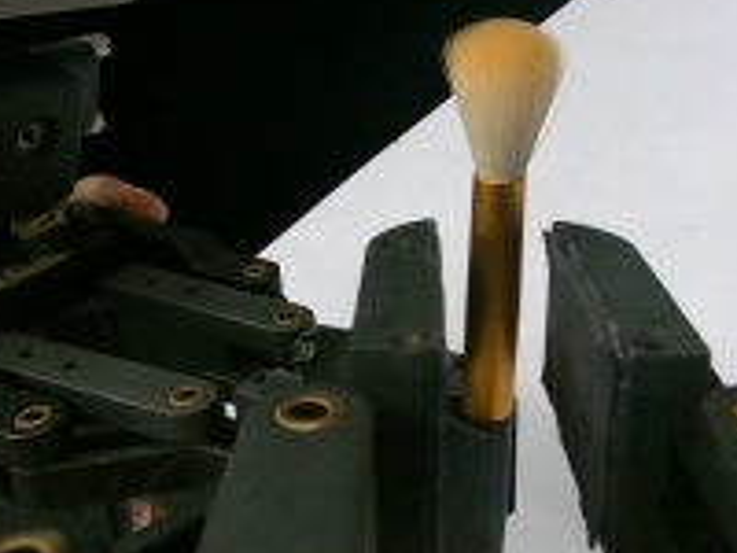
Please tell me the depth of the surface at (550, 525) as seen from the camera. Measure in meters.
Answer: 0.260 m
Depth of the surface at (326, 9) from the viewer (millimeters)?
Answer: 1179 mm
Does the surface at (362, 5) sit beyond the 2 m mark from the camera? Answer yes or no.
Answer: No
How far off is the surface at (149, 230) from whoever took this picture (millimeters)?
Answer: 177 mm
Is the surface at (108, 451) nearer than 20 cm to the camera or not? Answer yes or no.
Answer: Yes
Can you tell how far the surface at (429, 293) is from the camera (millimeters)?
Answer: 92 mm
